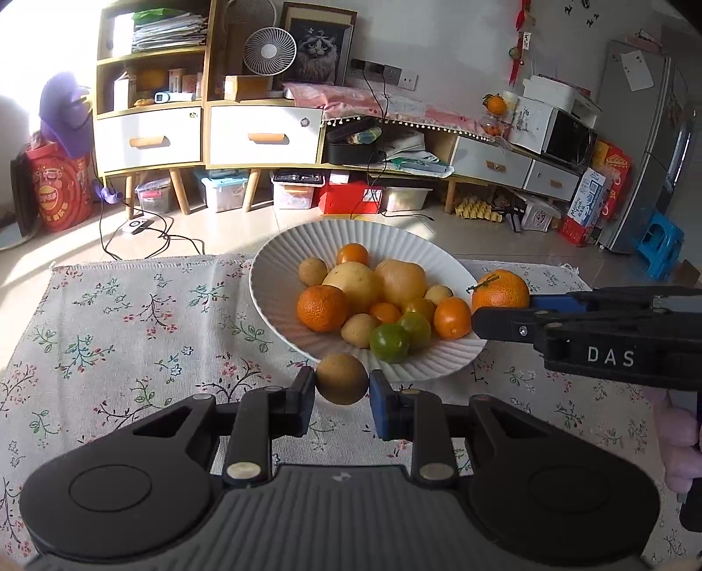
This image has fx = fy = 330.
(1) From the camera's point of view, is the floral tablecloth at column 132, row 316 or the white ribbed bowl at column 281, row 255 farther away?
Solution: I think the white ribbed bowl.
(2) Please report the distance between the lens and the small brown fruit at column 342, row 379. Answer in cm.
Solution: Its depth is about 14.5 cm.
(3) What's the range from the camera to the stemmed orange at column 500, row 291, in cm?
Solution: It's 16.7 cm away.
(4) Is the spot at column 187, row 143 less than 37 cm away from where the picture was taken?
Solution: nope
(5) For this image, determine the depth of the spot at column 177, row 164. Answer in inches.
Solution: Looks like 35.2 in.
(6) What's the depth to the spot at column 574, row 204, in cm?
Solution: Roughly 145.0 cm.
